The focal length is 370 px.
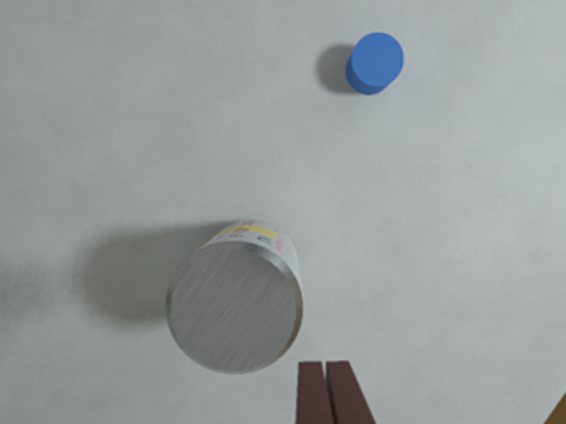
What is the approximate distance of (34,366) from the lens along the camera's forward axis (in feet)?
1.04

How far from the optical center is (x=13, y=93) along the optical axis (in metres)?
0.30

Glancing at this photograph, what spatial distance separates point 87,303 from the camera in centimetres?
31.2

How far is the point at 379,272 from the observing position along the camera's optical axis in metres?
0.31

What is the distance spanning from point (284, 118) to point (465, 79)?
0.15m

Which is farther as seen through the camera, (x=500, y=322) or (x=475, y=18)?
(x=500, y=322)

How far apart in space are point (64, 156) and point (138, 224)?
7.8cm

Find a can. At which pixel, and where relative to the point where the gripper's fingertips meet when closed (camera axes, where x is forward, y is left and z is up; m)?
[237, 299], offset (0.085, 0.036, 0.005)

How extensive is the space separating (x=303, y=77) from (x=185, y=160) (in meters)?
0.12

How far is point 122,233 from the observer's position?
1.004ft

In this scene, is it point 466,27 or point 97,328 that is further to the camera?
point 97,328

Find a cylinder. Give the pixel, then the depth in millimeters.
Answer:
(374, 63), 264 millimeters

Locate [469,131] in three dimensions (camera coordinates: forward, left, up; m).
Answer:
(0.295, -0.151, 0.065)

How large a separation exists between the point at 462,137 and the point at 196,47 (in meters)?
0.22

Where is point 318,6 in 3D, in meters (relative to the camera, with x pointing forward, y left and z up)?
(0.288, -0.028, 0.160)

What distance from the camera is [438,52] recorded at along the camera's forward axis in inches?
11.41

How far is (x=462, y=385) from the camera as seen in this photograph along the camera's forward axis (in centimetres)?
31.4

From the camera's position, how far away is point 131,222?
30.5 cm

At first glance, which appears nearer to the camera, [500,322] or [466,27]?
[466,27]
